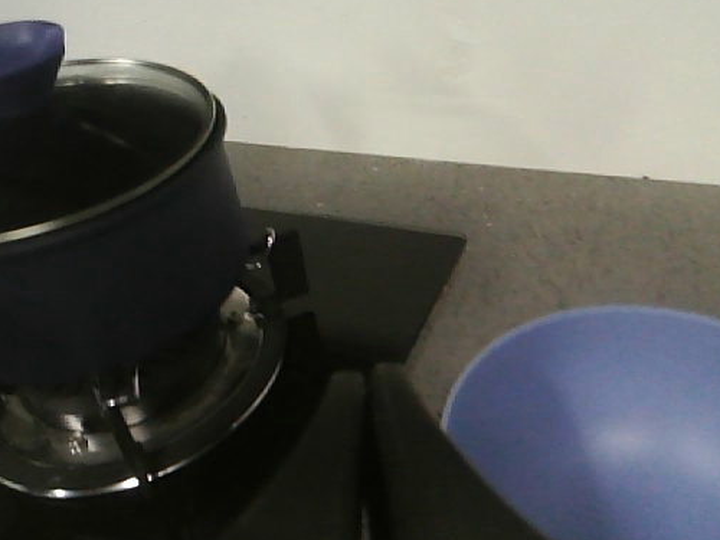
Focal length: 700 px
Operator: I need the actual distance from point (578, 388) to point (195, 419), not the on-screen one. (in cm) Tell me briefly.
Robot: Around 18.8 centimeters.
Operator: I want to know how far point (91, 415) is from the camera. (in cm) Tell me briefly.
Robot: Maybe 35.5 centimeters.
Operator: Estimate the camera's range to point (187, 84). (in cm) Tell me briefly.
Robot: 36.0 centimeters.
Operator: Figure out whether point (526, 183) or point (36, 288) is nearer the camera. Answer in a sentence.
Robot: That would be point (36, 288).
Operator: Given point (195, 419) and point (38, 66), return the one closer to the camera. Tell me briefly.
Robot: Looks like point (38, 66).
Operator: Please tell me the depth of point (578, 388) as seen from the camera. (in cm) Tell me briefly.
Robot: Around 31.2 centimeters.
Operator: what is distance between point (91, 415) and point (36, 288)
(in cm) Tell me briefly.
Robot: Roughly 10.0 centimeters in a straight line.
